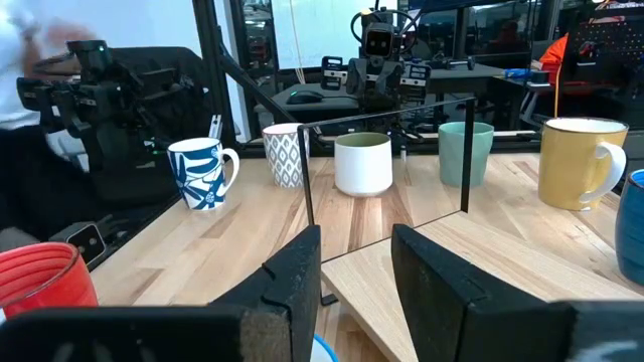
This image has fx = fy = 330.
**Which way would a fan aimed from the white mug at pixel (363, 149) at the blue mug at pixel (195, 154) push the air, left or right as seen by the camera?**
left

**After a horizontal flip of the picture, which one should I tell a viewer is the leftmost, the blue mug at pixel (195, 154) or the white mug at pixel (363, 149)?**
the white mug

